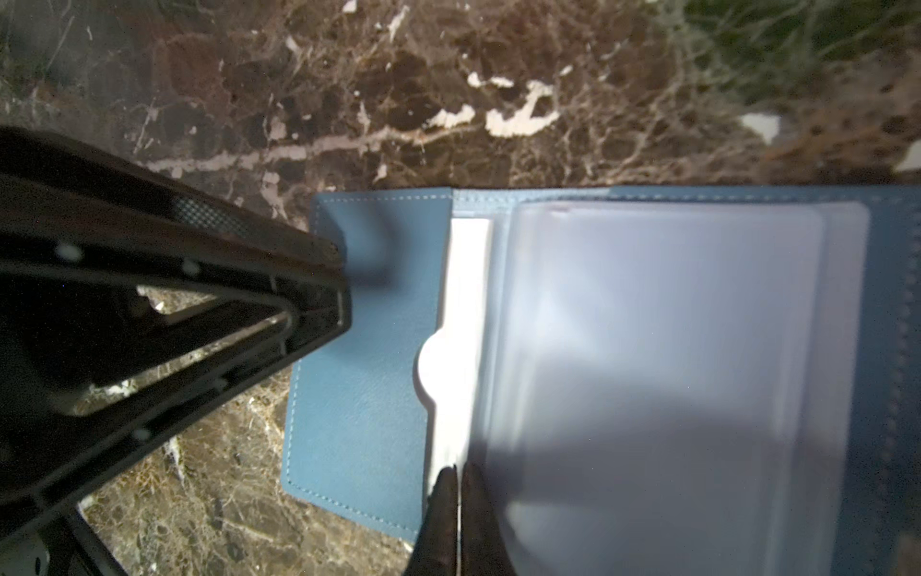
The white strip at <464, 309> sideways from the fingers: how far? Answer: Maybe 0.2 centimeters to the right.
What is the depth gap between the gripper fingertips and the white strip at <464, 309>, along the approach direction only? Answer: 2.5 centimeters or so.
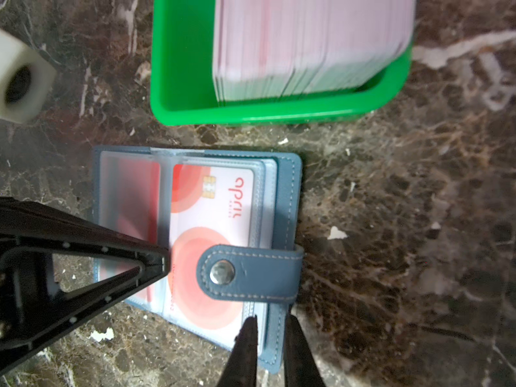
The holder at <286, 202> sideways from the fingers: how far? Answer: Maybe 0.8 centimeters to the right.
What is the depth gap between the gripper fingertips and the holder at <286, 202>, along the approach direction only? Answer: 3.0 centimeters or so.
